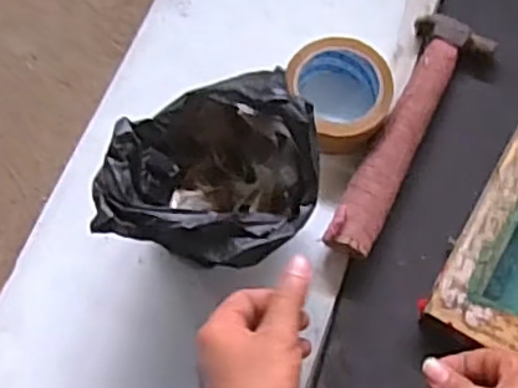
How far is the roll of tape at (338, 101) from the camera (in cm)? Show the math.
Edges: (339, 36), (339, 154)
Actual size ~ 11.2 cm
Apparent size = 154 - 36 = 118 px
Focal length ~ 730 px
Distance = focal length * actual size / apparent size = 730 * 11.2 / 118 = 69.3 cm
